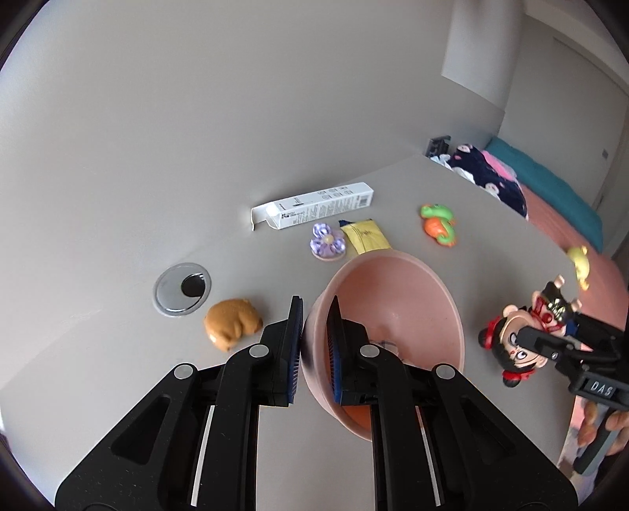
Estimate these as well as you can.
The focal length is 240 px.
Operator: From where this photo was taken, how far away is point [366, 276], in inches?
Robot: 4.8
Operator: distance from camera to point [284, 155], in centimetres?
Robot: 27.4
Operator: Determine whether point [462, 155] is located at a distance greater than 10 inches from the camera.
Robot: Yep
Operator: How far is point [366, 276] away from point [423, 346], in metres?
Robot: 0.058
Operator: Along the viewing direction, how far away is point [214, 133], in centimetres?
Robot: 19.6
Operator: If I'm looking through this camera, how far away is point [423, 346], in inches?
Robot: 5.0
